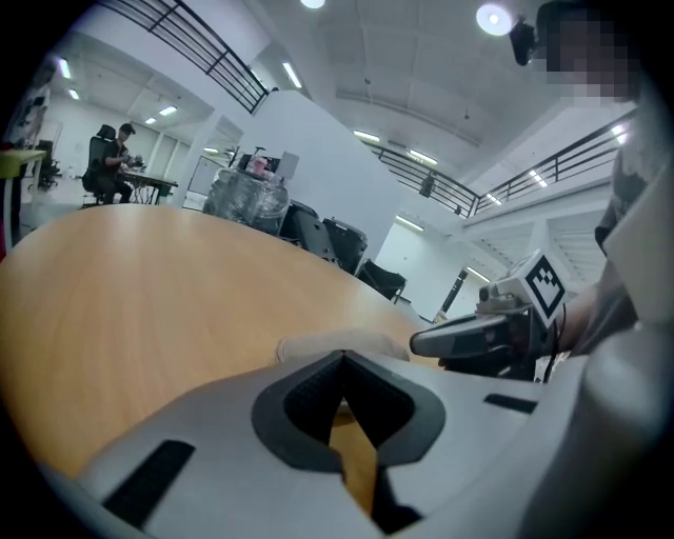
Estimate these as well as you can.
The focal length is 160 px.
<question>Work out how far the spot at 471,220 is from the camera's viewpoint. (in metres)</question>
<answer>about 2.91 meters</answer>
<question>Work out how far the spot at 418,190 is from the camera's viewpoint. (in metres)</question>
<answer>about 3.61 meters</answer>
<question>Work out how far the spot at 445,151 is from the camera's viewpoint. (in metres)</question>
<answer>about 4.25 meters</answer>
